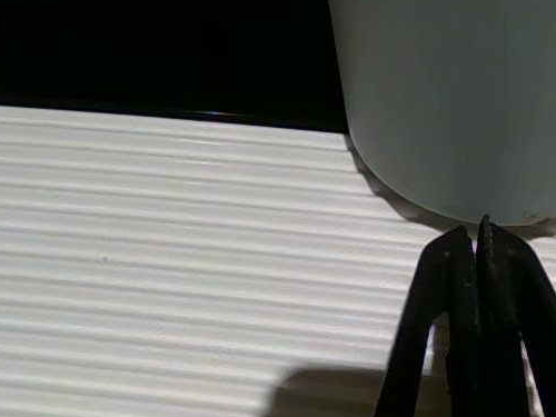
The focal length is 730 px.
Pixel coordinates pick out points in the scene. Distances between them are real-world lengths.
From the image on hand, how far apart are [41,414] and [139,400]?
0.02m

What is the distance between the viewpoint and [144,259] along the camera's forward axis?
0.14m

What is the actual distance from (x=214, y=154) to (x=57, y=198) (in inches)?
1.23

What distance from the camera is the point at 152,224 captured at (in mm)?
146

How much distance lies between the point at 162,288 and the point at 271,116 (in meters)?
0.04

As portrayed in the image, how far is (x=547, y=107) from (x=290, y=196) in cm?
5.6

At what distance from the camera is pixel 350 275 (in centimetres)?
13.3

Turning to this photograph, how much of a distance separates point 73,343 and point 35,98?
0.193 ft

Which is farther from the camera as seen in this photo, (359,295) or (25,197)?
(25,197)

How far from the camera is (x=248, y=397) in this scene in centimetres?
12.3

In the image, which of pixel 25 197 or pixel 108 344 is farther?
pixel 25 197

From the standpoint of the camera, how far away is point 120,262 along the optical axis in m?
0.14

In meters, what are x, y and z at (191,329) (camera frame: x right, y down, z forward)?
(-0.015, 0.022, 0.132)

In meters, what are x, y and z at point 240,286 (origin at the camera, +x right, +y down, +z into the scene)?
(-0.006, 0.015, 0.135)

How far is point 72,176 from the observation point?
0.15 metres

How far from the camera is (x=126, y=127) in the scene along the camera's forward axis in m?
0.16

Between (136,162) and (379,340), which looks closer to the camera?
(379,340)

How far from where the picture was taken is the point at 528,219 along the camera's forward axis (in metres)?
0.13

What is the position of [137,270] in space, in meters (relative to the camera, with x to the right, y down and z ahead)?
(-0.025, 0.012, 0.140)

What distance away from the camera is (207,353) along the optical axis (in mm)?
129

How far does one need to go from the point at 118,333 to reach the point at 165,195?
0.097ft
